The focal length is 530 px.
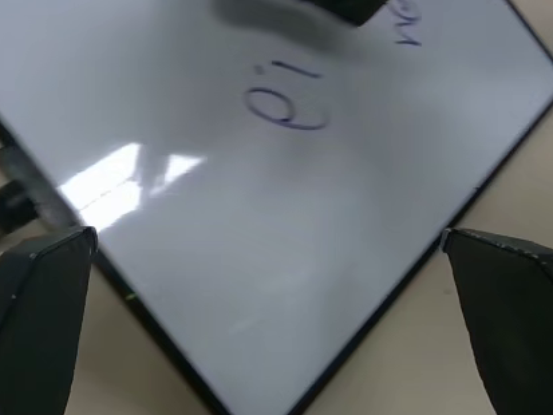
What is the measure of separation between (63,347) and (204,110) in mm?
125

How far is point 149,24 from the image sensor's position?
0.626ft

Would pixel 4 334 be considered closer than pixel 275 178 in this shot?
Yes

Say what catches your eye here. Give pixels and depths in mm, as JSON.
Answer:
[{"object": "smaller squiggle", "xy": [403, 18], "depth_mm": 265}, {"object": "small black knob", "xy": [2, 213], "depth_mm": 147}, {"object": "looped scribble", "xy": [291, 98], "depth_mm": 215}]

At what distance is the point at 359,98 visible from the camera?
9.22 inches

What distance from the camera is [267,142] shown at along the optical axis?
0.667ft

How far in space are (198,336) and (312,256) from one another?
0.054m

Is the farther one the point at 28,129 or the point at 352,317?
the point at 352,317

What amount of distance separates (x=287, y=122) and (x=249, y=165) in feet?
0.089

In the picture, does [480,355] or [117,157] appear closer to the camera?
[480,355]

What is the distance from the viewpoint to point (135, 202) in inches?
6.67

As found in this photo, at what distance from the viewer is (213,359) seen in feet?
0.553

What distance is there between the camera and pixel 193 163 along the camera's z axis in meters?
0.184

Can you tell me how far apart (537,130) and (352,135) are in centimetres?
13.5

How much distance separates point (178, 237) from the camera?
0.571 ft

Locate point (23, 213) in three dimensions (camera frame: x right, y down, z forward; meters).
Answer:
(-0.075, 0.002, 0.150)

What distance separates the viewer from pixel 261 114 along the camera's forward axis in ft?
0.675

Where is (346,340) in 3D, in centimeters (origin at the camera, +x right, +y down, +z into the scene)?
(2.5, 4.8, 19.5)
